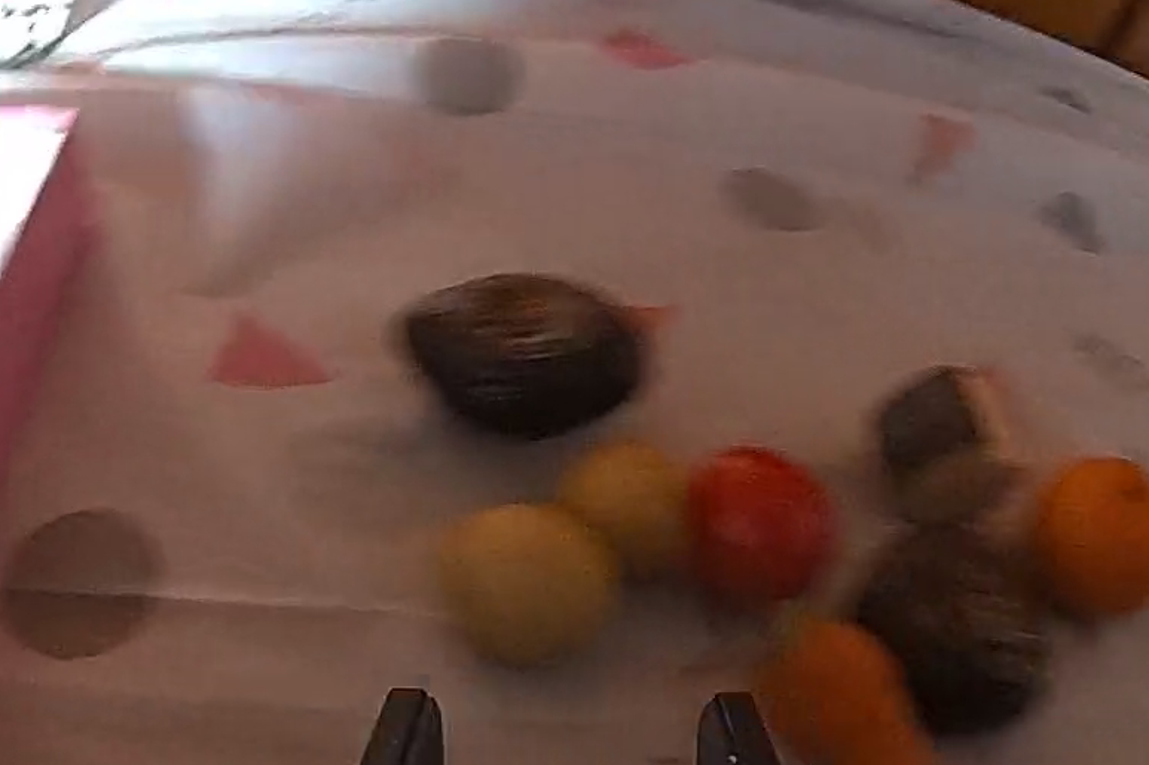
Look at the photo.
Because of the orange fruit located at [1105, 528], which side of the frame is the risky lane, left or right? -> right
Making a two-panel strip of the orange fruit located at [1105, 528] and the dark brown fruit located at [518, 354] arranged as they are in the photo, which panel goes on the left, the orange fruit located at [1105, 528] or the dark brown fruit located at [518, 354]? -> the dark brown fruit
